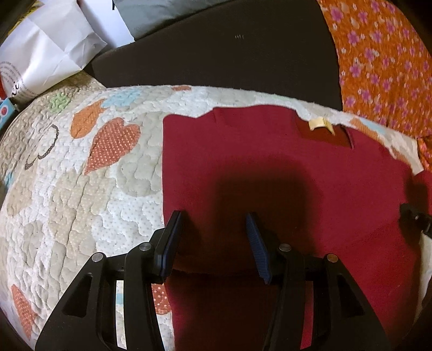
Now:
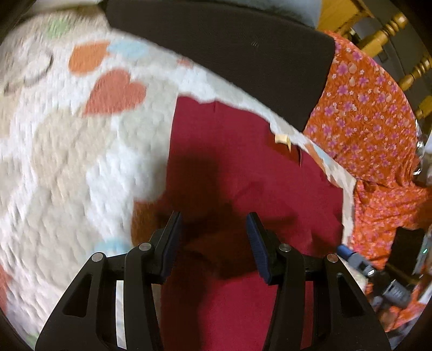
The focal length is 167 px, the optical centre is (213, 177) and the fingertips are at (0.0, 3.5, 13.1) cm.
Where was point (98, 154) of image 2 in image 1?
[101, 206]
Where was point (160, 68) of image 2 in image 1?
[154, 101]
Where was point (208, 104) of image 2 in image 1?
[205, 116]
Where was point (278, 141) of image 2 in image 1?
[314, 127]
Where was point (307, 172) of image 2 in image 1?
[364, 152]
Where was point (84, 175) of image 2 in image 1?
[89, 229]
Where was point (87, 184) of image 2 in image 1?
[93, 238]
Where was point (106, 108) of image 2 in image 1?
[104, 159]
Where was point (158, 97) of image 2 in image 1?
[153, 130]
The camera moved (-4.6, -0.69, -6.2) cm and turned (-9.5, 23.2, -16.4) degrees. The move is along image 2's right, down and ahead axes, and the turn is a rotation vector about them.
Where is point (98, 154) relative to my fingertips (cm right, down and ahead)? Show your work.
In image 1: (101, 206)
Lens distortion: too large to triangulate
Depth by eye ~ 15.0 cm
Right of the camera ~ -12.6 cm
Down from the camera ~ -2.4 cm
From the fingertips = (right, down, depth) - fingertips = (-12.6, -2.4, 15.0) - (0.0, 3.5, 13.1) = (-12.6, -5.9, 1.9) cm
Between the fingers? no
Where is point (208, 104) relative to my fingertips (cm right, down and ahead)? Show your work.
In image 1: (205, 116)
Lens distortion: small
With the camera's turn undone = (205, 116) rotated by (9.5, -23.2, 16.4) degrees = (155, 65)
Parallax in x = 155 - 208 = -53 px
Pixels from centre = 155 - 213 = -58 px
Depth = (focal length * move right - pixels from centre * move ahead) / parallax = (167 * (-4.6) - (-58) * (-6.2)) / (-53) = (-768.2 - 359.6) / (-53) = -1127.8 / (-53) = 21.3 cm
Right of the camera ~ -0.7 cm
Down from the camera ~ -9.9 cm
From the fingertips = (right, down, depth) - fingertips = (-0.7, -9.9, 21.3) - (0.0, 3.5, 13.1) = (-0.7, -13.4, 8.2) cm
Between the fingers? no
